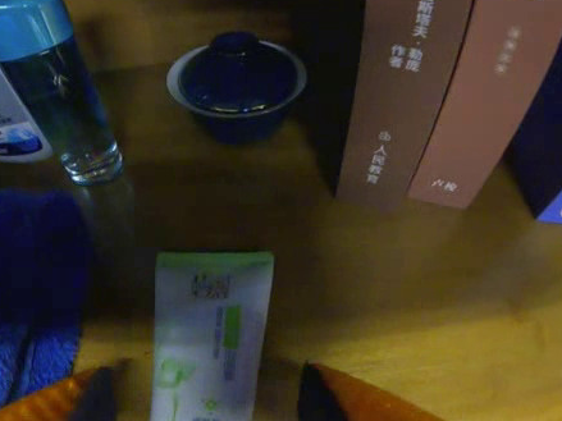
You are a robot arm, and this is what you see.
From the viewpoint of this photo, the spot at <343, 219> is 8.6 in away.
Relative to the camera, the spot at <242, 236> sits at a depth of 8.3 in.
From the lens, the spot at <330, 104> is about 10.6 in away.
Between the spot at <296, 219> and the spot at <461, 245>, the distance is 3.6 in.
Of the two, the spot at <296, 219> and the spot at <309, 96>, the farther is the spot at <309, 96>.
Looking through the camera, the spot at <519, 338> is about 6.9 in away.
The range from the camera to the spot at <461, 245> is 8.2 in.
